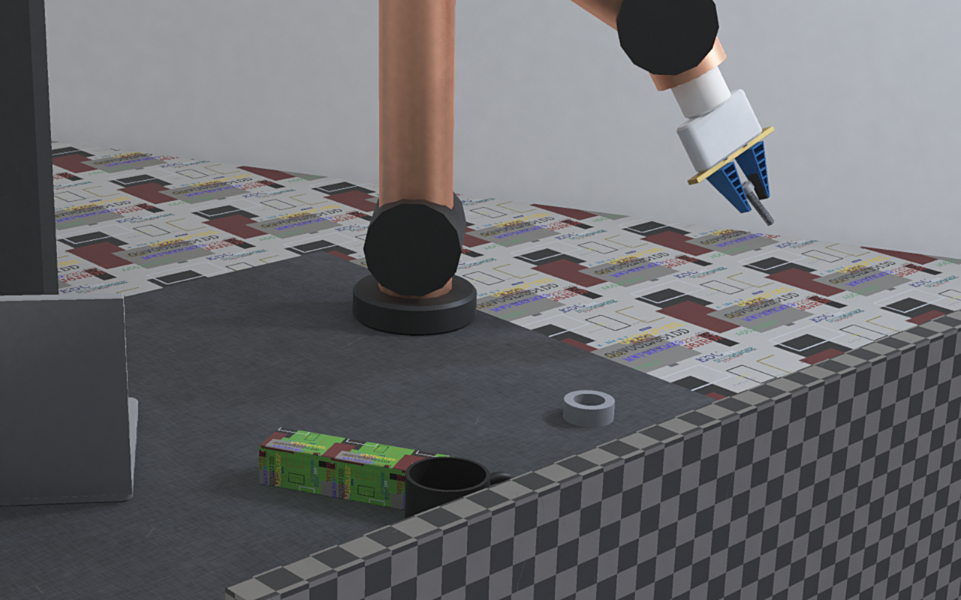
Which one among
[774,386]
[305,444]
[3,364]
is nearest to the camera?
[774,386]

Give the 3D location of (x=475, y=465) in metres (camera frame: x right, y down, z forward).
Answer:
(-0.004, 0.136, 1.426)

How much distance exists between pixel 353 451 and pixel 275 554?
142 millimetres

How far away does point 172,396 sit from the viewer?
173.9 cm

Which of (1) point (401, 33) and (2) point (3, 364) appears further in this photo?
(1) point (401, 33)

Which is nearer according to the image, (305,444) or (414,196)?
(305,444)

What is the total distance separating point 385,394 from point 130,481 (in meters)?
0.342

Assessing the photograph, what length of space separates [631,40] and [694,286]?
7.367ft

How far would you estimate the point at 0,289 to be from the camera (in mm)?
3781

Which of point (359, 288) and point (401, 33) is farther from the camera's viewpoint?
point (359, 288)

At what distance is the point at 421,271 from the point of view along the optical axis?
6.271 ft

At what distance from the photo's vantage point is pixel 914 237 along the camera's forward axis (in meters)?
4.342

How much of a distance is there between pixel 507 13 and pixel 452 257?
8.960ft

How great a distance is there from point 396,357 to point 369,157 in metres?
2.988

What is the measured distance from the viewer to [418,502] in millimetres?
1384

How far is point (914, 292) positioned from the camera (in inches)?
159.53

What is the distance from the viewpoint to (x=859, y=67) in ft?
13.993

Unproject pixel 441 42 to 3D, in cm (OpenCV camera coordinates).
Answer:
(-4.2, -27.6, 185.7)

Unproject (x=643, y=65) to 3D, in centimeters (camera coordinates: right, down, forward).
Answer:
(17.4, -25.0, 184.8)

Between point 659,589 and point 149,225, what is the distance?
3.580 meters

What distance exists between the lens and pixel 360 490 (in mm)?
1518

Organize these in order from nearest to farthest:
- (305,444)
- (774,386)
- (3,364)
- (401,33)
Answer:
(774,386)
(3,364)
(305,444)
(401,33)

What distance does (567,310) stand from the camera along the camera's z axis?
3856 mm
